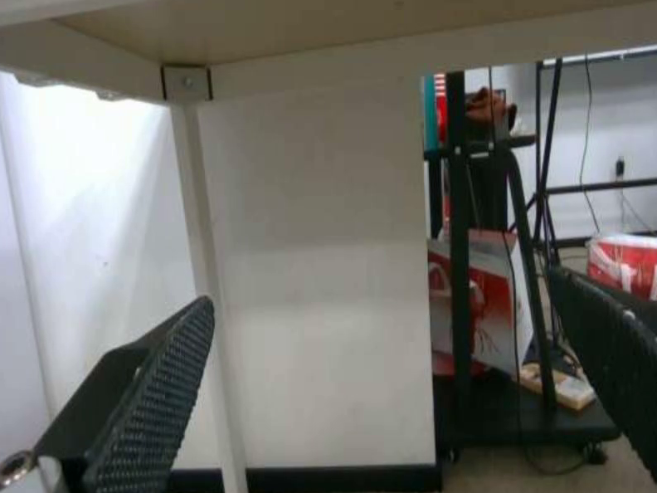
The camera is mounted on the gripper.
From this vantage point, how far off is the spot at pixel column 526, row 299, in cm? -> Approximately 99 cm.
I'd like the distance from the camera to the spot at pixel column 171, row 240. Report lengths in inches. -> Its depth is about 36 in.
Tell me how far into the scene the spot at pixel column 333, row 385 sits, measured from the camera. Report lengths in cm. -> 91 cm.
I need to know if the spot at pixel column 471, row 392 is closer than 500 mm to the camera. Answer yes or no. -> No.
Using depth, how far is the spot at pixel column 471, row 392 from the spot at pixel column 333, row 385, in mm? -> I get 364 mm.
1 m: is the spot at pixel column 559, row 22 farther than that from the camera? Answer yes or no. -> No.
